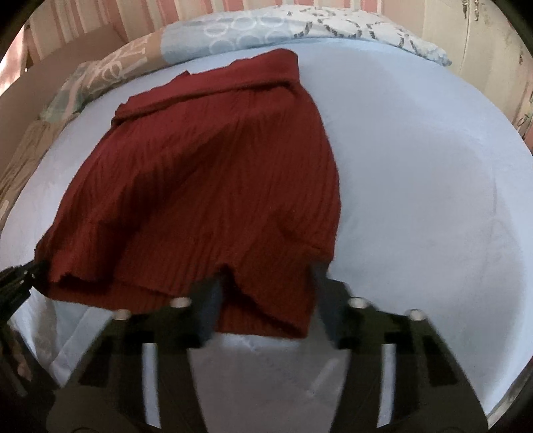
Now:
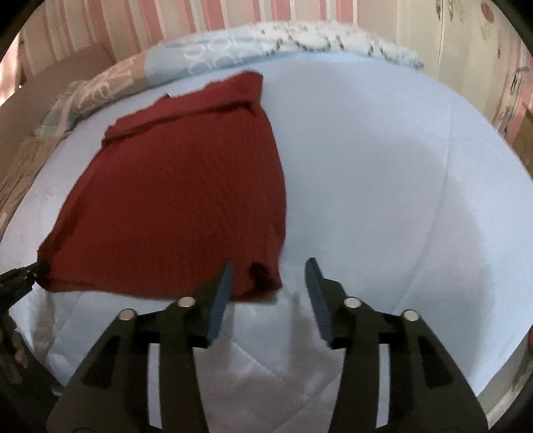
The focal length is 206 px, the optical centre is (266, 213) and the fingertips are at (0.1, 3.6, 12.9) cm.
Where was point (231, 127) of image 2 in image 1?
[266, 107]
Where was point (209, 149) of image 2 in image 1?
[238, 130]
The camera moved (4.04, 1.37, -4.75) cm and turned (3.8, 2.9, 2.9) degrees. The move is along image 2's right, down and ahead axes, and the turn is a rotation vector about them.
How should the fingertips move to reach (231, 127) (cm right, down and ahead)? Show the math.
Match in image 1: (266, 107)
Lens distortion: too large to triangulate
Depth by eye ≈ 30.6 cm
Right of the camera ≈ -5.6 cm
Down from the camera ≈ -13.6 cm
From the fingertips = (right, down, depth) − fingertips = (-5.6, -13.6, 30.6) − (0.1, 3.6, 12.9) = (-5.7, -17.2, 17.7) cm
Between the fingers? no
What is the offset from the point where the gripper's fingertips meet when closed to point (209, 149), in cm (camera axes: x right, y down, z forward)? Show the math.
Match in image 1: (238, 130)
Lens distortion: too large to triangulate
Depth by eye ≈ 27.2 cm
Right of the camera ≈ -8.0 cm
Down from the camera ≈ -8.9 cm
From the fingertips = (right, down, depth) − fingertips = (-8.0, -8.9, 27.2) − (0.1, 3.6, 12.9) = (-8.1, -12.5, 14.3) cm
Between the fingers? no
